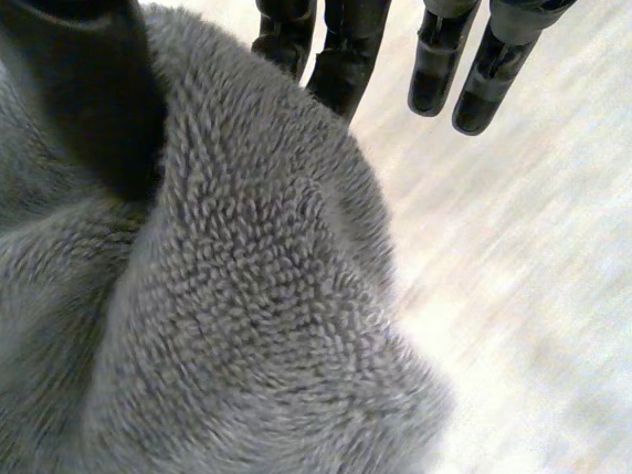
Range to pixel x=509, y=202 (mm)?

~485 mm.

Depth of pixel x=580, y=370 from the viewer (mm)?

~438 mm.

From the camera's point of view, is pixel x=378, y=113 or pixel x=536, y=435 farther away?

Pixel x=378, y=113.

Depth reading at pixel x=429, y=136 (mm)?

~533 mm.

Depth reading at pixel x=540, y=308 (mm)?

~459 mm.

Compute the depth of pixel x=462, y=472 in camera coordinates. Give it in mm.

~470 mm.

